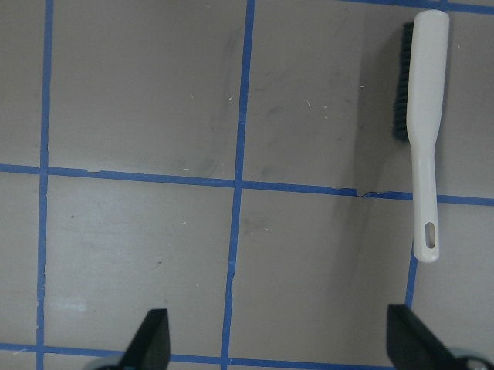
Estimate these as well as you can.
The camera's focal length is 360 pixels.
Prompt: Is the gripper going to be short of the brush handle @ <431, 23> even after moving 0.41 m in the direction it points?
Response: no

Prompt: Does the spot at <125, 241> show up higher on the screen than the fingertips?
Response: yes

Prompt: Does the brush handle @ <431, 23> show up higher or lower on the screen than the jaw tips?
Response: higher

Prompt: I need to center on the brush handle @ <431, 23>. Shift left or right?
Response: right

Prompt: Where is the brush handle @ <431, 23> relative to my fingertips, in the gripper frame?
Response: right: 0.185 m / up: 0.211 m / forward: 0.254 m

